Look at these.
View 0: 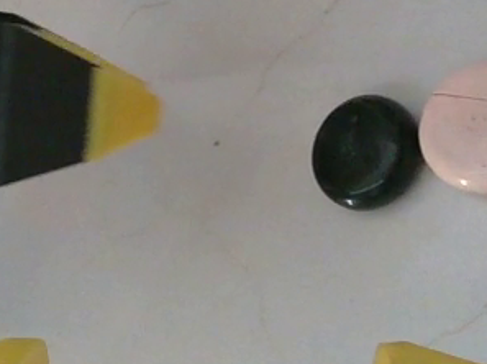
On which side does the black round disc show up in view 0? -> right
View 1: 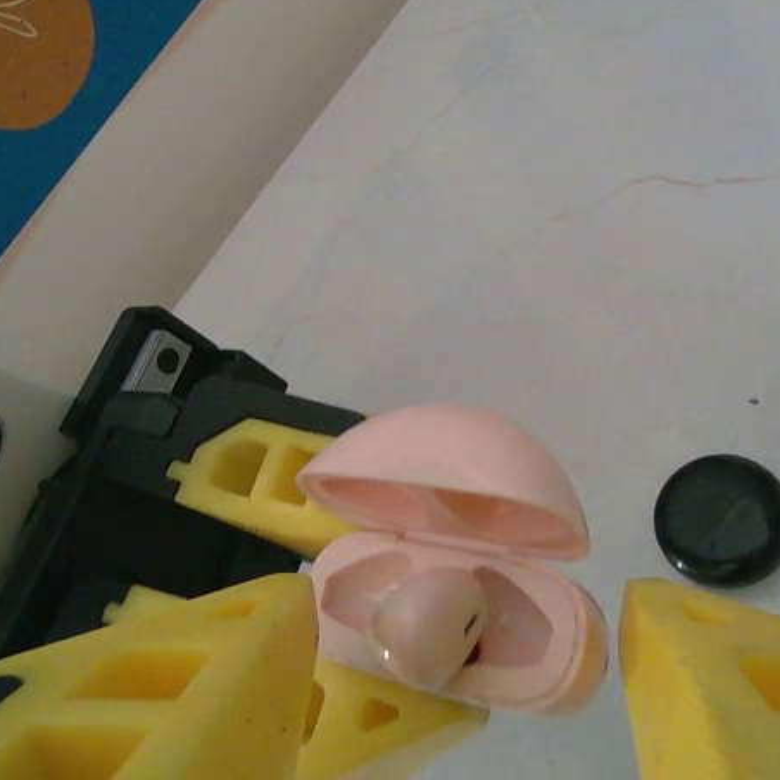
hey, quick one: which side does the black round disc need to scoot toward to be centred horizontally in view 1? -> left
